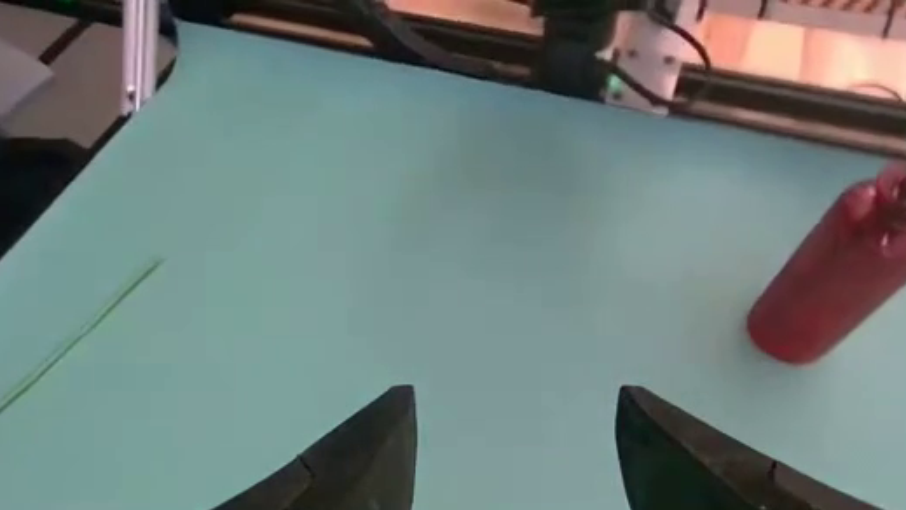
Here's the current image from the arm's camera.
Robot, how far forward along the tool axis is the red plastic bottle from your fingertips (meters)?

About 0.168 meters.

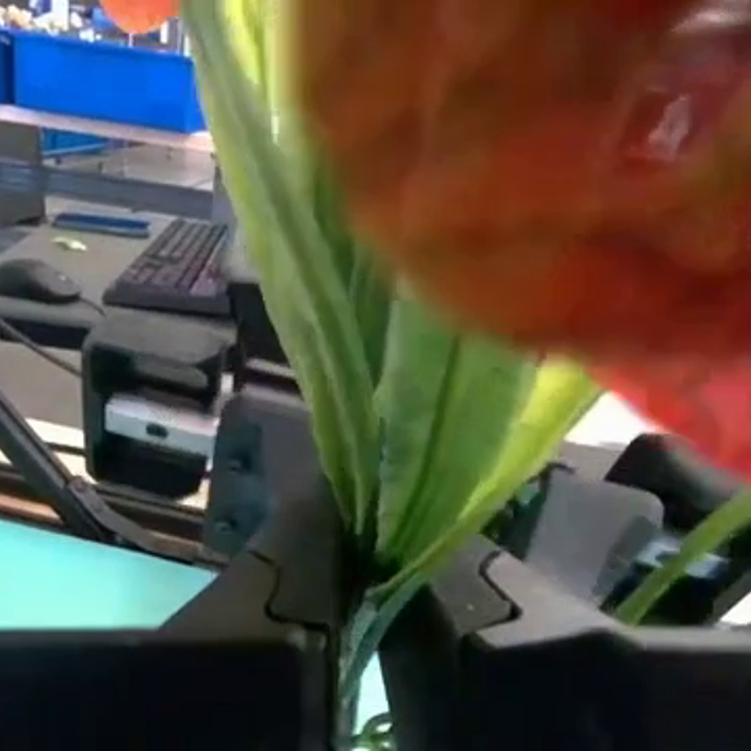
Robot, how far forward along the tool axis is the green stem at (745, 507) from your fingertips (meters)?

About 0.043 meters.

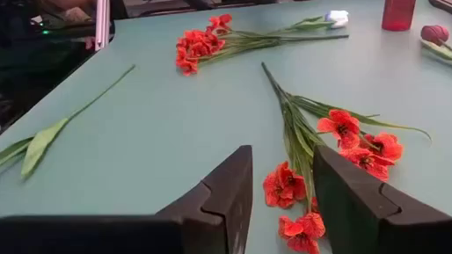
Robot, how far forward along the tool axis is the broad leaf at (45, 136) from your fingertips (meters)?

About 0.218 meters.

